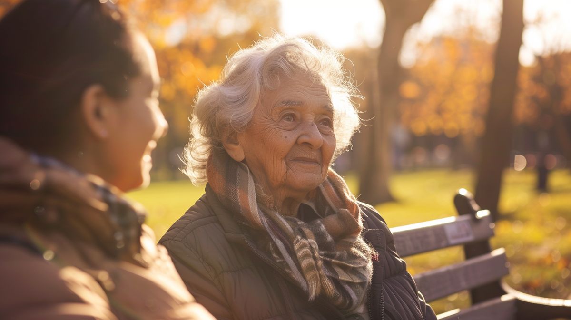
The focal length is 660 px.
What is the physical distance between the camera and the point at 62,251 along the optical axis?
4.30 feet

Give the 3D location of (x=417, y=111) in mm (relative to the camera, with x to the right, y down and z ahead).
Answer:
(9466, -3526, 47156)

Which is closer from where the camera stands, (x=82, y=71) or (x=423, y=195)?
(x=82, y=71)

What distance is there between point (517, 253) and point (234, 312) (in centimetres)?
758

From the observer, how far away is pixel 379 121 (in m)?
15.9

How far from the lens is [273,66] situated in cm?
312

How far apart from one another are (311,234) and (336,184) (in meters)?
0.53

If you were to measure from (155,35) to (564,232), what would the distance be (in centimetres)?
861

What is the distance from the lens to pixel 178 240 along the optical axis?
105 inches

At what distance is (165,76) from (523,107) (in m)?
32.2

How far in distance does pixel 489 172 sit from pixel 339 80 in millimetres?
7649

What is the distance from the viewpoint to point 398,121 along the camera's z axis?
51.9m

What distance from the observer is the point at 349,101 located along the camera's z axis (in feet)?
11.9

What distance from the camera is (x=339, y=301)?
2775 mm

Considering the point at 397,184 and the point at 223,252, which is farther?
the point at 397,184

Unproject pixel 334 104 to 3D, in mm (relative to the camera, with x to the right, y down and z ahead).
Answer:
(257, -288, 3426)

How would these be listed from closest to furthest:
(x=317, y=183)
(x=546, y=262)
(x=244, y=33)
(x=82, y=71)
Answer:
(x=82, y=71) → (x=317, y=183) → (x=546, y=262) → (x=244, y=33)

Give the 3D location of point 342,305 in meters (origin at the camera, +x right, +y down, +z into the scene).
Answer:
(0.24, 0.62, 2.79)

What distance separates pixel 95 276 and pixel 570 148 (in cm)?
3599

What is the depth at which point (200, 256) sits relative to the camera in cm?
264

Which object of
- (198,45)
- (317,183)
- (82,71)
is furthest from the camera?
(198,45)

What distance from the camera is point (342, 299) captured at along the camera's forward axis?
279 cm

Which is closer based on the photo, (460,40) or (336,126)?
(336,126)
